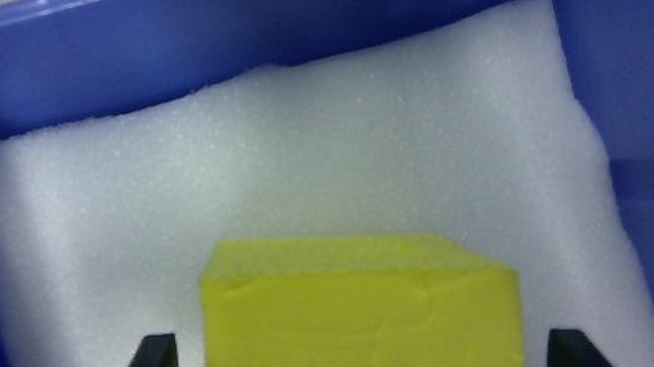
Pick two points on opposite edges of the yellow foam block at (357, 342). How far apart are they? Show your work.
Actual span ≈ 5.6 cm
Edges: (206, 342), (522, 342)
Span in pixels = 522 − 206 = 316 px
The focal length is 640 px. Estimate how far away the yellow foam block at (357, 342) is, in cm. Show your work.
Distance = focal length × actual span / span in pixels = 640 × 5.6 / 316 = 11.3 cm
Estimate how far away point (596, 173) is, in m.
0.180
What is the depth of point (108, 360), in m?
0.167
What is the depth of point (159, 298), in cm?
17.0
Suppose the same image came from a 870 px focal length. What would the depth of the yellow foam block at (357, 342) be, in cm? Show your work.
Distance = focal length × actual span / span in pixels = 870 × 5.6 / 316 = 15.4 cm
